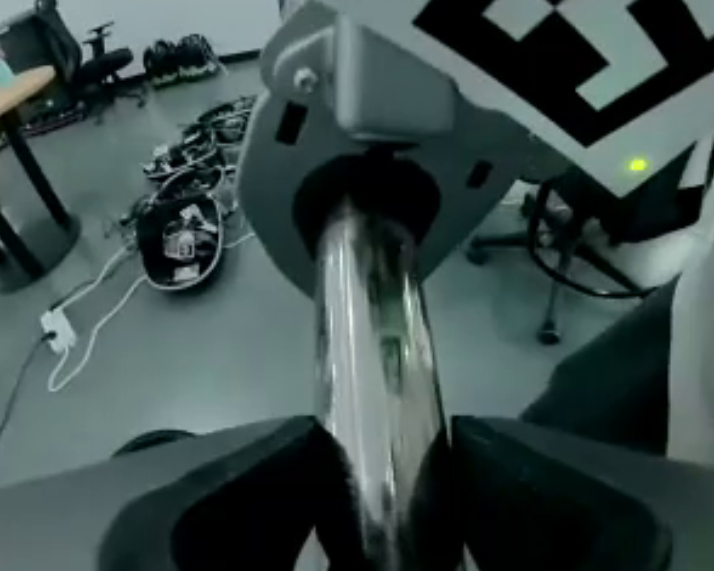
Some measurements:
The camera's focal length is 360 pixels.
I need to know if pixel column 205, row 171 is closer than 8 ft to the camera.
Yes
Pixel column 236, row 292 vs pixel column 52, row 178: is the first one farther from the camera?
No
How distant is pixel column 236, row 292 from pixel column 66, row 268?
3.0 ft
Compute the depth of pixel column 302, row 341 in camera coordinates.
3.8 ft
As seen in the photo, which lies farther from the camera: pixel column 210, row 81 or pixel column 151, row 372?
Pixel column 210, row 81
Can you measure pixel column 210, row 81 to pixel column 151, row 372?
9.9 ft
